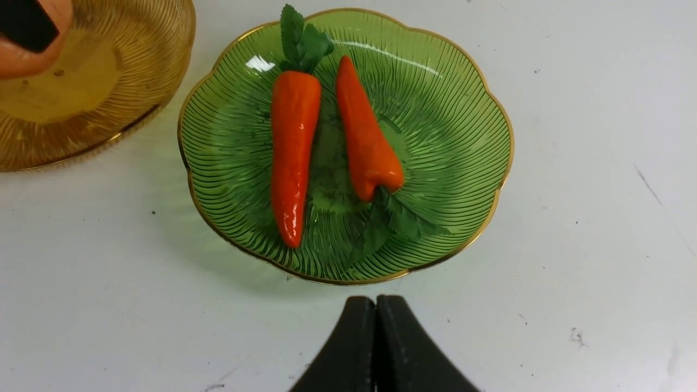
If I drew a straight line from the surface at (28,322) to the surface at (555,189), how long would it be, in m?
0.40 m
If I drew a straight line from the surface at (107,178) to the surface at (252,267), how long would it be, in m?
0.14 m
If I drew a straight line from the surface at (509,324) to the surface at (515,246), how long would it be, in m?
0.06 m
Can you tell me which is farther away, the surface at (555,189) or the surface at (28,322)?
the surface at (555,189)
